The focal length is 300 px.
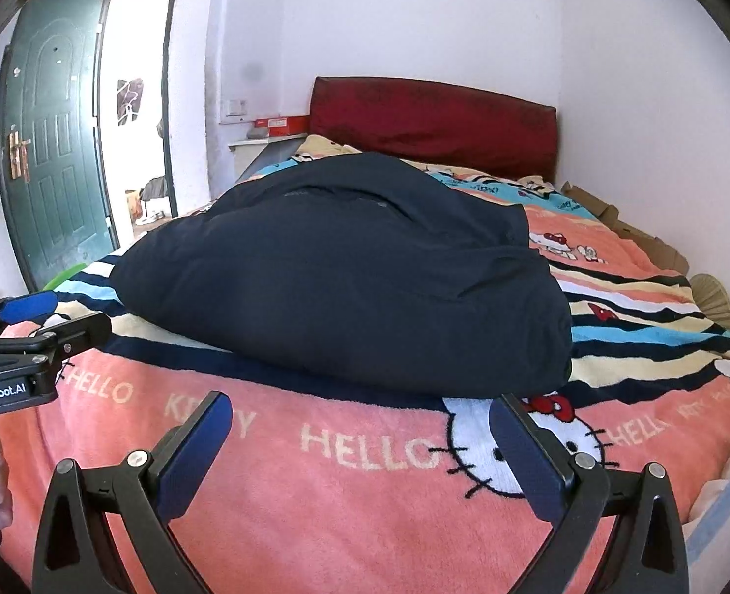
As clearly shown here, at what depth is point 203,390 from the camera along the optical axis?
237 mm

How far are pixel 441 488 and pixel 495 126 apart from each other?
1767 mm

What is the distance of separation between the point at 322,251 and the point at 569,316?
0.729 feet

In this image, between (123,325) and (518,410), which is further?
(123,325)

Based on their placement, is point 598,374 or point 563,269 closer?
point 598,374

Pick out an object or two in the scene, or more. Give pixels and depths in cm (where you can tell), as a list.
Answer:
- bulky dark navy garment (354, 276): 23.6 cm
- green door (54, 153)

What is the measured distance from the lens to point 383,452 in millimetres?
196

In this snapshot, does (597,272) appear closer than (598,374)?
No

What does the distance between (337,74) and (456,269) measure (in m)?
1.823

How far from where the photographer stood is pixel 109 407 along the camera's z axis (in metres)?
0.195

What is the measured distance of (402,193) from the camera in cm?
30.8

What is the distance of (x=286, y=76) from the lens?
1.508m

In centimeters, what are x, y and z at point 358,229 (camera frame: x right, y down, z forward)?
(-0.5, -5.8, 25.9)

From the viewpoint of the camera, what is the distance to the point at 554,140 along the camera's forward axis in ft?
4.418

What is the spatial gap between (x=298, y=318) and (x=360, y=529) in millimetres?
160

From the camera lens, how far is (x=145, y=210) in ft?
7.102

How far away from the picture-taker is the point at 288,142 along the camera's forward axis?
4.976 ft

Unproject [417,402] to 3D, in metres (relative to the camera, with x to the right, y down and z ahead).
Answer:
(0.044, 0.088, 0.243)
